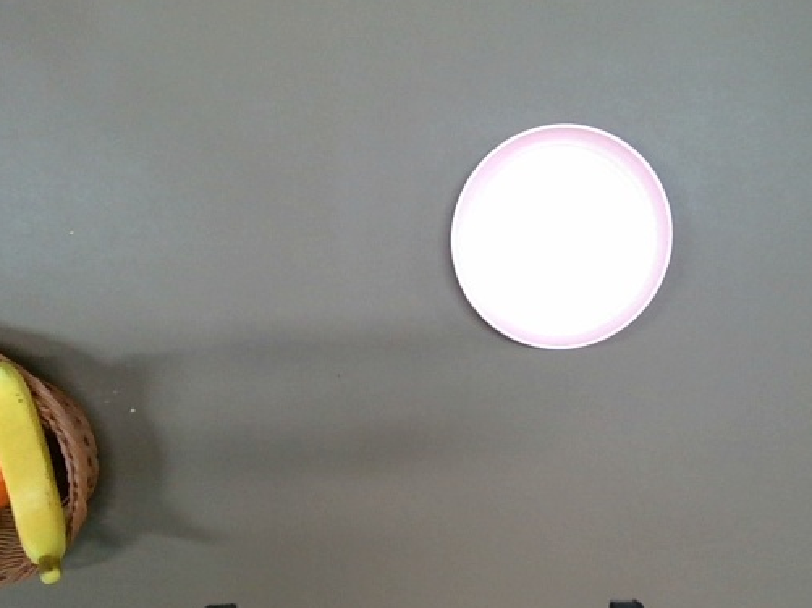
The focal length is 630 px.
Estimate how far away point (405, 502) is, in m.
0.639
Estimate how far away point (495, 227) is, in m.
0.571
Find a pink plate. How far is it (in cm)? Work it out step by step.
Pixel: (560, 236)
Edges: (561, 125), (561, 350)
Size in pixels = 350 - 125 = 225 px
Actual size ≈ 19.8 cm
Depth = focal length · actual size / size in pixels = 630 · 19.8 / 225 = 55.4 cm
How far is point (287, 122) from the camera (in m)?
0.564
